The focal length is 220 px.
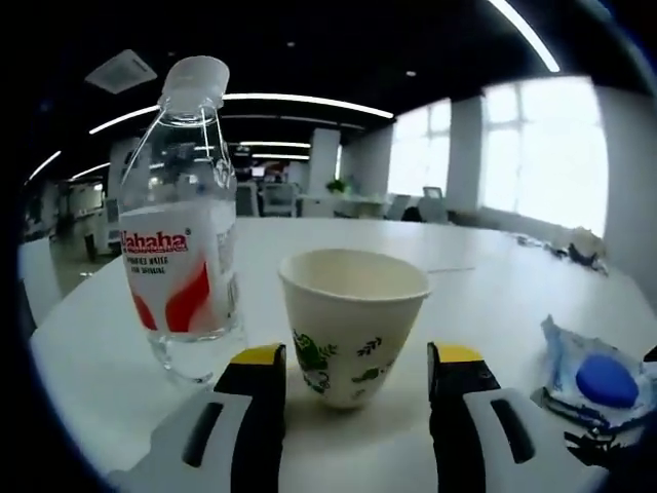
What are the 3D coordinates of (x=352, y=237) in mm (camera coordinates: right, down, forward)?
(5, -39, 559)

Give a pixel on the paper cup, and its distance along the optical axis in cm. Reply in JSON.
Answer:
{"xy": [352, 324], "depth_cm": 8.0}

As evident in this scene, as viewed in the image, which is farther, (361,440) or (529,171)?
(529,171)

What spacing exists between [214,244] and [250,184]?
184.0cm

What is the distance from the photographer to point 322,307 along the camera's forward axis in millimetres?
80

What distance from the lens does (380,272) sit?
126 millimetres

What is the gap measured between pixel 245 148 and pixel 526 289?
342.2 cm

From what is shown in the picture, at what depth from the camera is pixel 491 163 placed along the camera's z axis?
2.201m

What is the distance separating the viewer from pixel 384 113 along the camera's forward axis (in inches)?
147.81

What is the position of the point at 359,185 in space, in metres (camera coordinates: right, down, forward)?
(0.235, -1.767, 5.505)

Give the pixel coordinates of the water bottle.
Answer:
(183, 241)

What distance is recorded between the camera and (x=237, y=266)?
304mm

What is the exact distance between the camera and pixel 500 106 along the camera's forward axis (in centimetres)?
183.4

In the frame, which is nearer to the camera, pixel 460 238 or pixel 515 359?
pixel 515 359

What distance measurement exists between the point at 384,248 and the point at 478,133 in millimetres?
2924

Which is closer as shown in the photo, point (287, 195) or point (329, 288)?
point (329, 288)

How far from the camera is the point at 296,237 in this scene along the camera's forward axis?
50.7 cm

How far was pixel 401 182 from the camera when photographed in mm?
4070

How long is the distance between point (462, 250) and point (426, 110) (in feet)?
12.774
